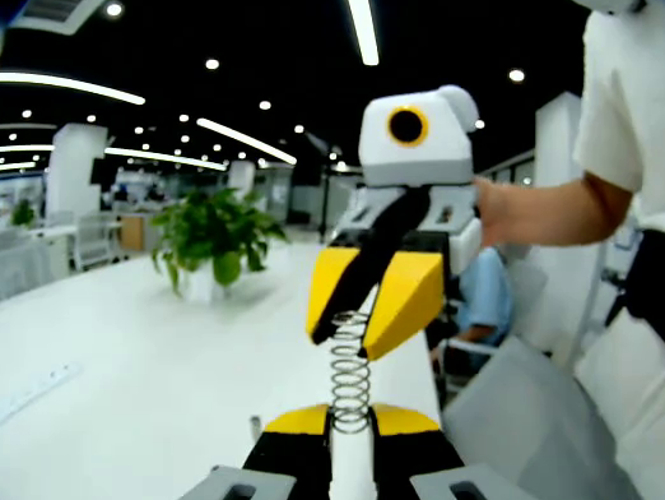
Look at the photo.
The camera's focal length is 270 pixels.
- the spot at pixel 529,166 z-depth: 3.27 m.
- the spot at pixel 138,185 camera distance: 4.42 m.
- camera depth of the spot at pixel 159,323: 0.50 m.
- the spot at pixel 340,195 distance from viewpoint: 5.88 m.
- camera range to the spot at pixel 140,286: 0.69 m.
